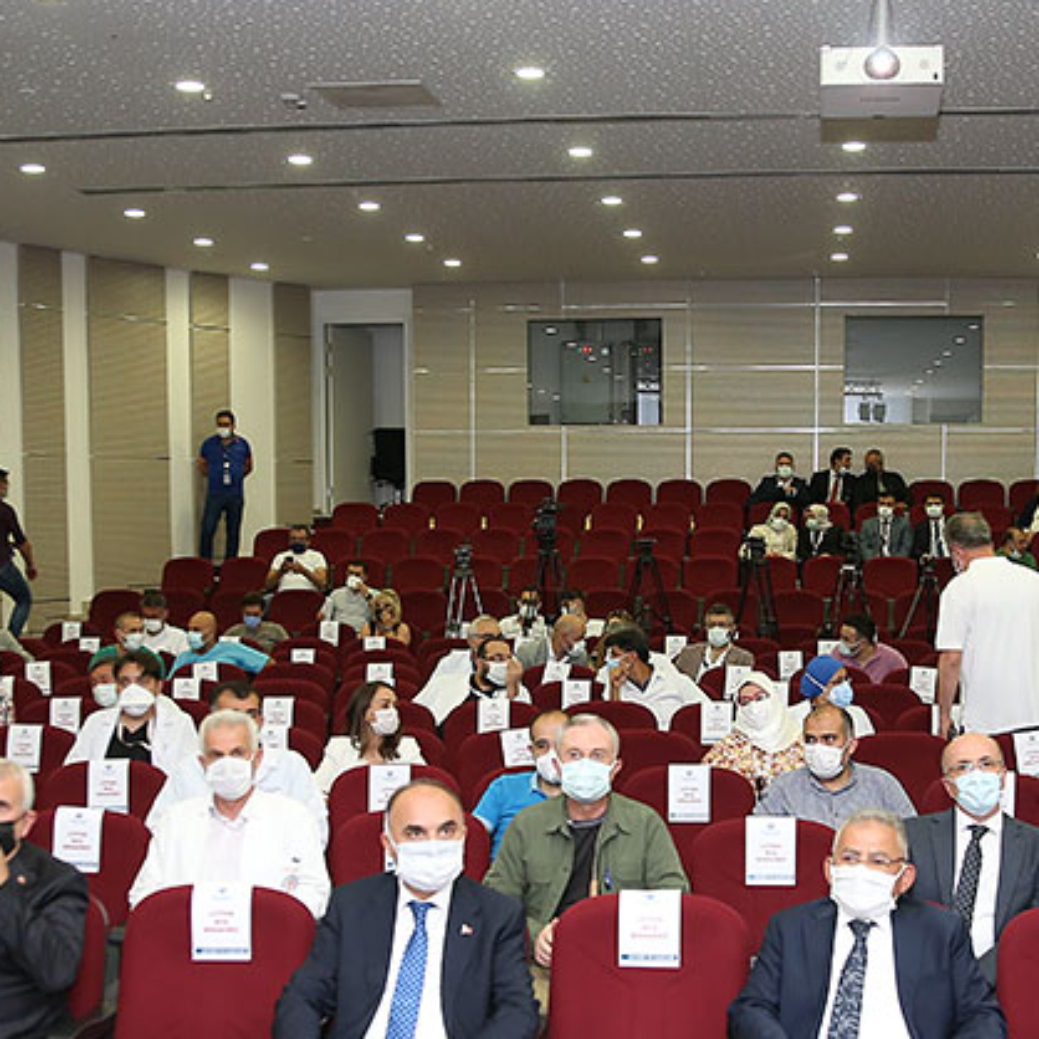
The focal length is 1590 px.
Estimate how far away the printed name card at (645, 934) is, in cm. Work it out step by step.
Endpoints: (649, 890), (649, 968)
Actual span ≈ 20.2 cm
Span in pixels = 968 − 890 = 78 px
Depth = focal length × actual span / span in pixels = 1590 × 20.2 / 78 = 411.8 cm
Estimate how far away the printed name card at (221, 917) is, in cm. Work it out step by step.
Endpoints: (220, 882), (220, 963)
Actual span ≈ 21.5 cm
Span in pixels = 963 − 882 = 81 px
Depth = focal length × actual span / span in pixels = 1590 × 21.5 / 81 = 422.0 cm
